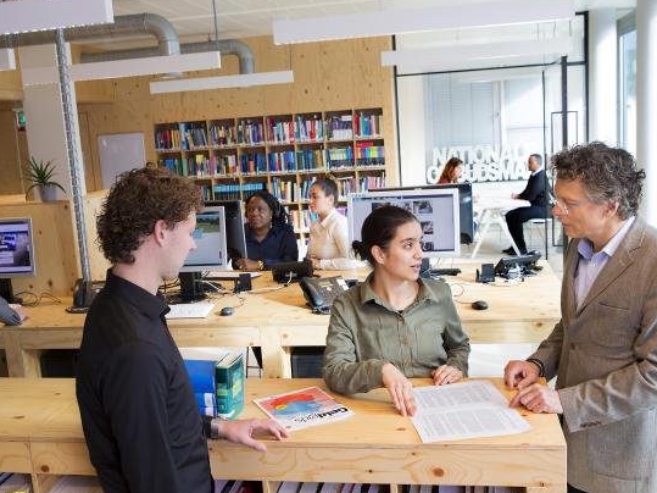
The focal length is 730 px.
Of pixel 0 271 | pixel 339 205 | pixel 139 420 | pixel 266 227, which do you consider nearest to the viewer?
pixel 139 420

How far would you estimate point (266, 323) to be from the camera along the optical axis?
3.66m

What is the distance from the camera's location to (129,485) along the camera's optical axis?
156 centimetres

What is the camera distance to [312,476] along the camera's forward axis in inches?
75.6

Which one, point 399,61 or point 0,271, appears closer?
point 0,271

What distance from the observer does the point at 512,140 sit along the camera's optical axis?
13445 mm

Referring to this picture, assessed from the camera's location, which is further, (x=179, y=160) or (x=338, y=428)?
(x=179, y=160)

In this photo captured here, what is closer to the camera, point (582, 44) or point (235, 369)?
point (235, 369)

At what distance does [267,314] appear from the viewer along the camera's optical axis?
12.5 ft

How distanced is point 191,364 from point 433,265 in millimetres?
3066

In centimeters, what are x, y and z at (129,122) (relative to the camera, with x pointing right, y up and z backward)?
(-260, 162, -949)

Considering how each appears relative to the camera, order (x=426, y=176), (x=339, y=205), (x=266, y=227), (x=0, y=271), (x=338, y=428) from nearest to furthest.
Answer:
(x=338, y=428)
(x=0, y=271)
(x=266, y=227)
(x=339, y=205)
(x=426, y=176)

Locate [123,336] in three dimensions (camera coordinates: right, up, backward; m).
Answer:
(-0.43, -0.19, -1.52)

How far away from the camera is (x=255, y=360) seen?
477cm

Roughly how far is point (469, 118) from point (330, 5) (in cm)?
656

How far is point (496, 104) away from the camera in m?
13.4

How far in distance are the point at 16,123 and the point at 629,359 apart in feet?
31.1

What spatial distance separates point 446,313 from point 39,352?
8.38 feet

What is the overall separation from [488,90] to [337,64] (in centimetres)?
538

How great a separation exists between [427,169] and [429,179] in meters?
0.32

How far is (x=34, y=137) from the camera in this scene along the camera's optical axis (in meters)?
7.76

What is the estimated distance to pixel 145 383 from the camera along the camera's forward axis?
1.50 m

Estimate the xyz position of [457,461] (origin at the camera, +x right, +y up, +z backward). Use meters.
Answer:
(0.33, -0.55, -1.85)
